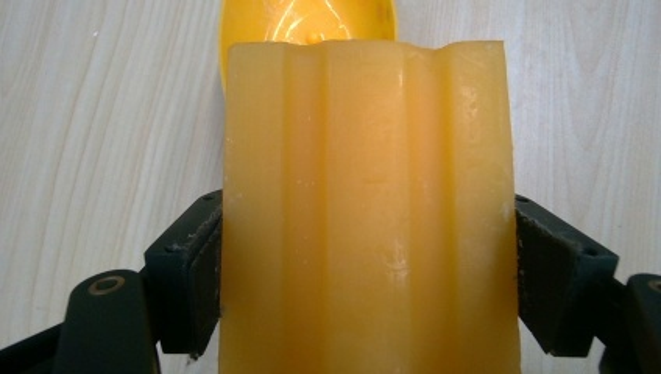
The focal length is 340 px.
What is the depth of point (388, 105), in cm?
7.6
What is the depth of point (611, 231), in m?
0.18
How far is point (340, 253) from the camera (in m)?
0.07
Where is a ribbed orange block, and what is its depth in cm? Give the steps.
Pixel: (368, 282)
Edges: (223, 207), (512, 207)
Apparent size = 512 - 223 = 289 px
True size: about 6.5 cm
Distance from the camera = focal length * true size / apparent size = 340 * 6.5 / 289 = 7.6 cm
